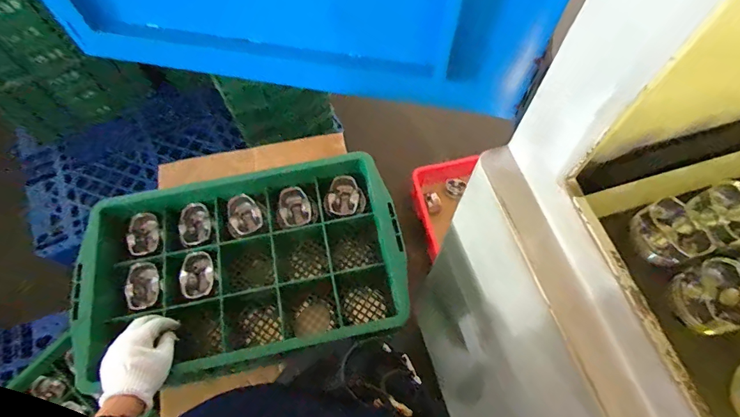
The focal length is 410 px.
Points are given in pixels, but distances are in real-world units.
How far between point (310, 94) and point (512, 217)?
981mm

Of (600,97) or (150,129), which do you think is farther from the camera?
(150,129)

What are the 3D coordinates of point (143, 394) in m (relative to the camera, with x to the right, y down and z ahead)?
(-0.301, 0.247, 0.546)

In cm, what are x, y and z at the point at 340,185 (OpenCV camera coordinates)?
(-5.6, -4.4, 78.5)

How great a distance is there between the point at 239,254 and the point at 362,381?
29.3 cm

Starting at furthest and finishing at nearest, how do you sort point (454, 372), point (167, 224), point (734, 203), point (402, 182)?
point (402, 182)
point (454, 372)
point (167, 224)
point (734, 203)

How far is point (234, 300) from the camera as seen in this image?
0.68m

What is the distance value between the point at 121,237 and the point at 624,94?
2.498 feet

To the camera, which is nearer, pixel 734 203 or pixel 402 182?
pixel 734 203

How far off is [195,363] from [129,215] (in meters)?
0.30

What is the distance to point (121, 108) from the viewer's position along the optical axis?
5.035 feet

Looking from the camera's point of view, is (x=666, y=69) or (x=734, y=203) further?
(x=734, y=203)

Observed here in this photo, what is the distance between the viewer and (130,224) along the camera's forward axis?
0.73 metres

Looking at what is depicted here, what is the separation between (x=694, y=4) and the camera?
0.28 m

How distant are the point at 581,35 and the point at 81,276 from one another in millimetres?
768

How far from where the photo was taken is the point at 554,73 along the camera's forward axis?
430 mm

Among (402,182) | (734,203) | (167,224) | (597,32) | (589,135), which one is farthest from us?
(402,182)

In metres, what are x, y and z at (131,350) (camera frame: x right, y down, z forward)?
(-0.332, 0.198, 0.575)

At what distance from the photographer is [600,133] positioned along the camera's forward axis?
38.6 centimetres

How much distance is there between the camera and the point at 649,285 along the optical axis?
1.956 ft

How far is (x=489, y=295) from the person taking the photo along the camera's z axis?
0.65 m

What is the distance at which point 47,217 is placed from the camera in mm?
1465

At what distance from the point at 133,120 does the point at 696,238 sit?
172.1cm
